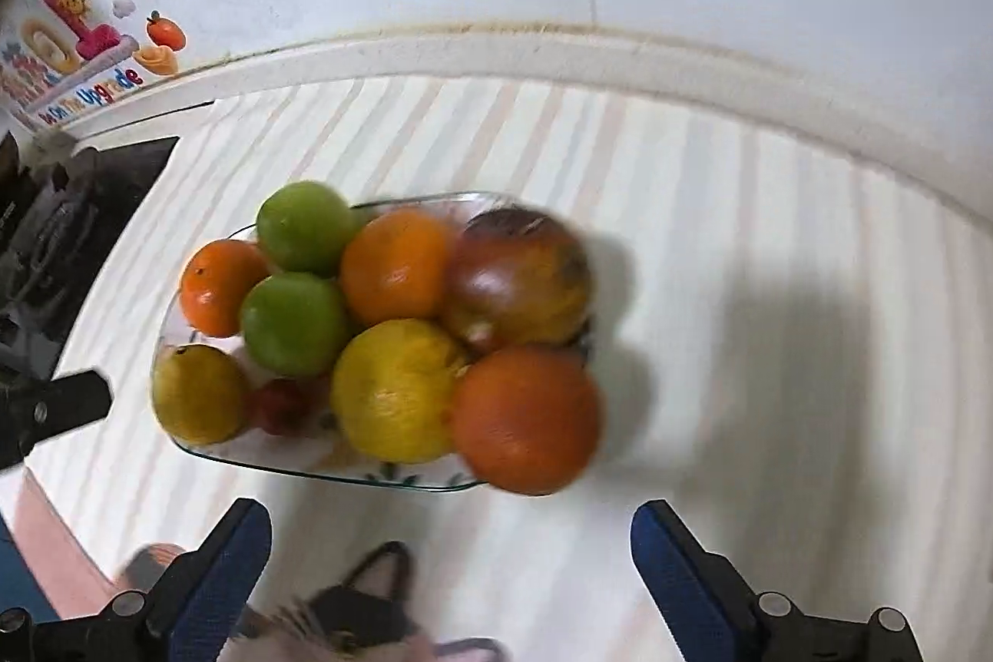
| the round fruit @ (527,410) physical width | 5.0 cm. |
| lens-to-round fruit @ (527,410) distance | 14.8 cm. |
